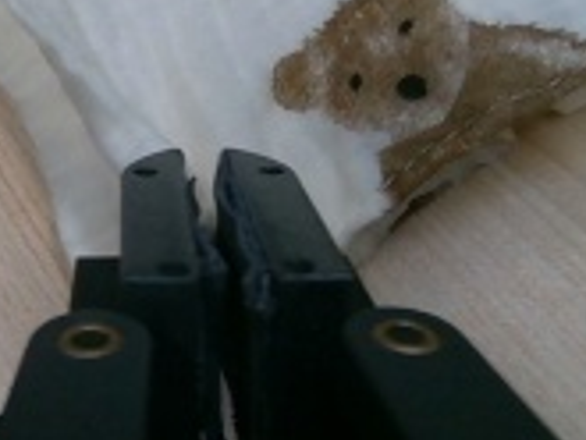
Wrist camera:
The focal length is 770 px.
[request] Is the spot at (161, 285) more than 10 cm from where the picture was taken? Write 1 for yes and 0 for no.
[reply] 0
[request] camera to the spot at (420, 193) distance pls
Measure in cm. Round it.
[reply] Close to 13 cm.
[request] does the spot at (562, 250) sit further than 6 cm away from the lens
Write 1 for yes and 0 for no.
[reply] 1
